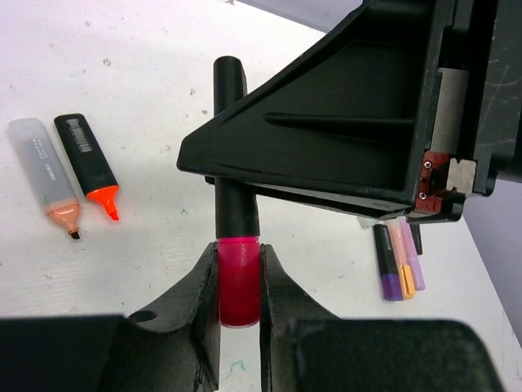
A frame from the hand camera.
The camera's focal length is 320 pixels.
The orange cap at pixel (103, 195) and the orange highlighter at pixel (91, 167) sit about 1 inch from each other.
The estimate for the length of the orange highlighter at pixel (91, 167) is 4 inches.
To grasp the orange highlighter at pixel (91, 167), the gripper must open about 1 inch.
